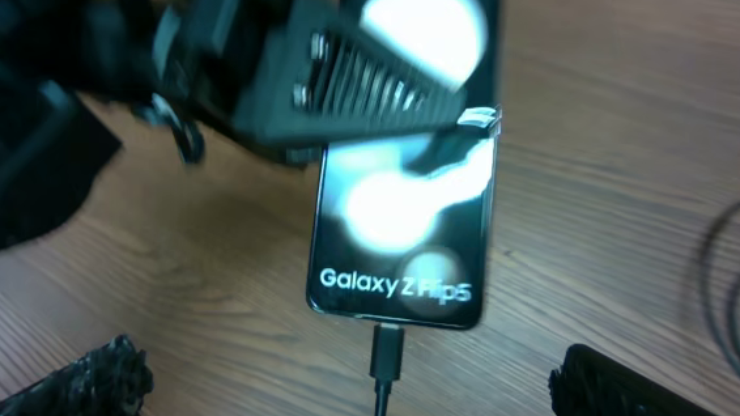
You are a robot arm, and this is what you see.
The range from the camera to the surface at <343, 237> is 171 mm.
The estimated depth of the surface at <417, 66> from the camera is 166 mm.
The surface at <630, 39> sits 457 mm from the camera.
From the camera's viewpoint, the farther of the surface at <425, 104> and the surface at <702, 195> is the surface at <702, 195>.
From where the picture was taken, the surface at <264, 363> is about 383 mm away.
